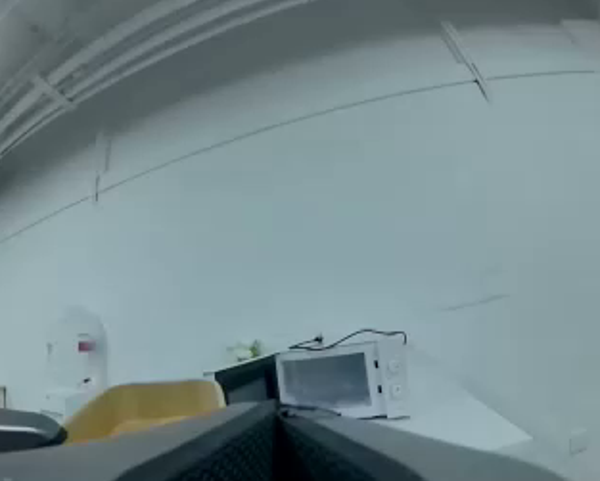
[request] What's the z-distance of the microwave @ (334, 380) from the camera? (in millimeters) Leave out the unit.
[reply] 956
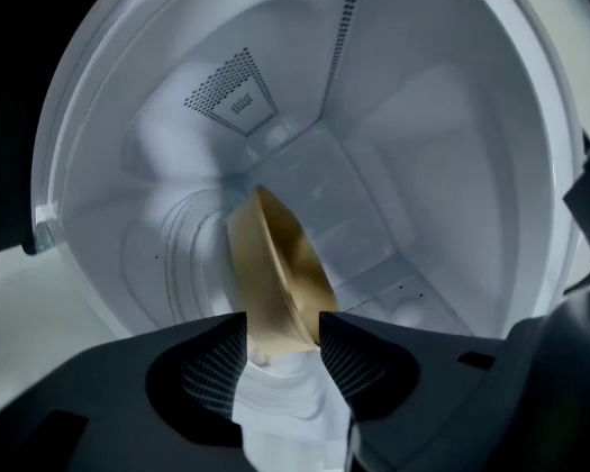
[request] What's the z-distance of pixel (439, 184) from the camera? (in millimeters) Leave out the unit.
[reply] 322
